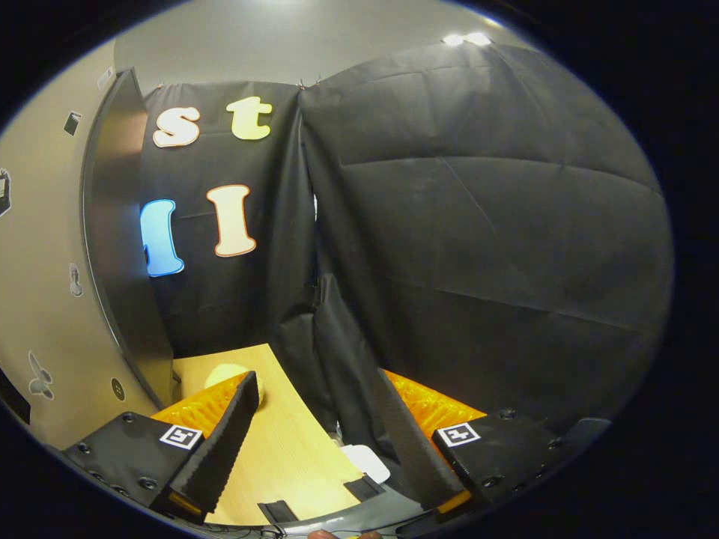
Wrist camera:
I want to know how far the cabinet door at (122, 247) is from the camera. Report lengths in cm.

Its depth is about 29.1 centimeters.

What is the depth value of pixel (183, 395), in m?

I'd estimate 0.483 meters.

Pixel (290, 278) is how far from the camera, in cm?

Around 96.5 centimeters.

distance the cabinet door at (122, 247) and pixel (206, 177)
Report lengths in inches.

Roughly 21.7 inches in a straight line.

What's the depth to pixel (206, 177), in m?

0.701 meters from the camera.

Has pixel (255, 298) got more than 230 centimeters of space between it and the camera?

Nope

